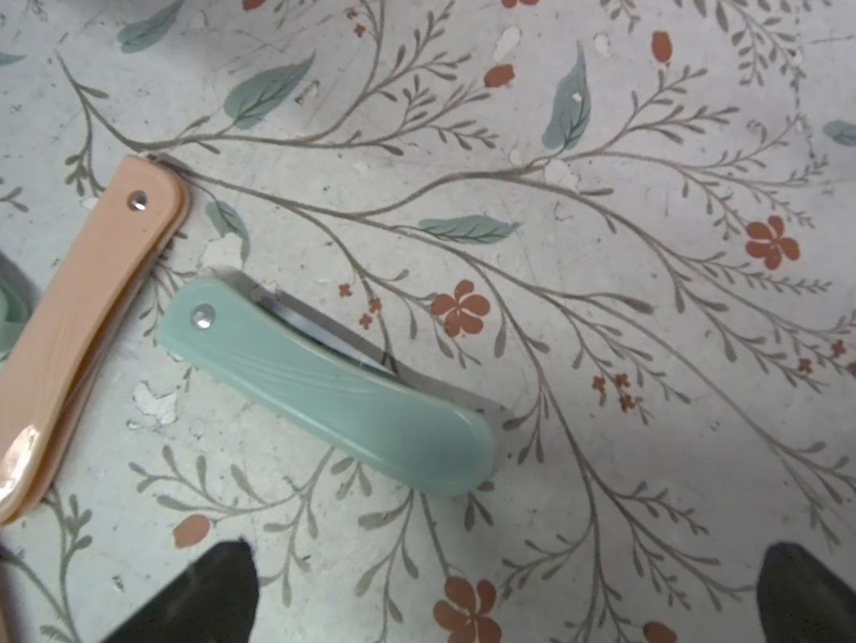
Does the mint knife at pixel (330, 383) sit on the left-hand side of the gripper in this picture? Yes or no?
yes
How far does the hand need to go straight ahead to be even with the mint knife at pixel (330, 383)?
about 5.1 centimeters
